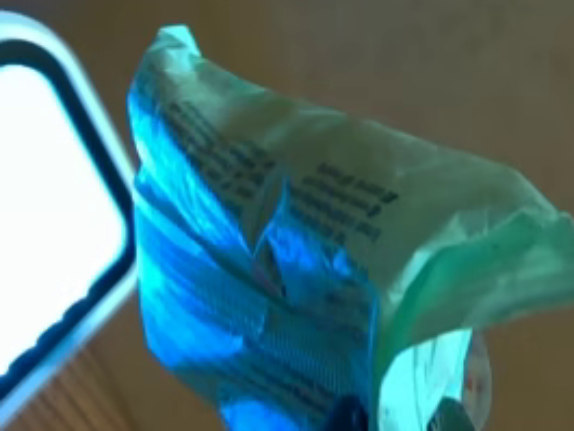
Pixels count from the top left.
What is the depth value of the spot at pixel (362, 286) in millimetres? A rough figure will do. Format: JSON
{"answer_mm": 90}
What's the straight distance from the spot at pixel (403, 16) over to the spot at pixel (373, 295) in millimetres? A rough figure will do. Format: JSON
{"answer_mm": 174}
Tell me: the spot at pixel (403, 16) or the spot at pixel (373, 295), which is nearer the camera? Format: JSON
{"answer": "spot at pixel (373, 295)"}
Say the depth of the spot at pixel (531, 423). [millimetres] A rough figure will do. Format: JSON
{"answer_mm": 312}
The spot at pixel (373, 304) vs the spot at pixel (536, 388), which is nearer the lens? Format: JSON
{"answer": "spot at pixel (373, 304)"}
